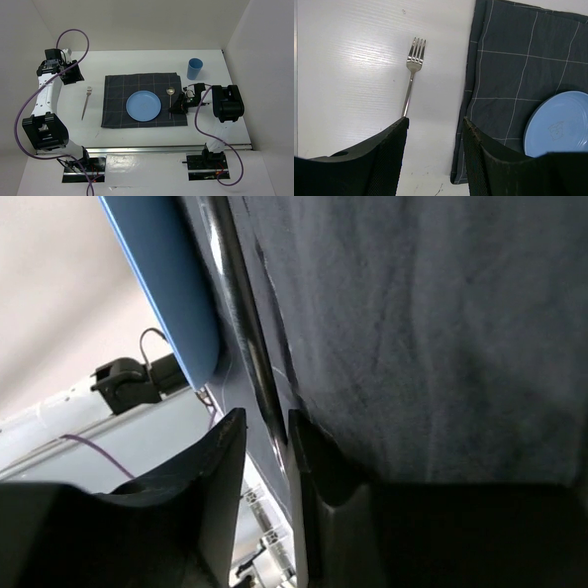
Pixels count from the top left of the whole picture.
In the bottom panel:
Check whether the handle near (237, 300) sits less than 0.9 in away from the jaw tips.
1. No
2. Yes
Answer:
1
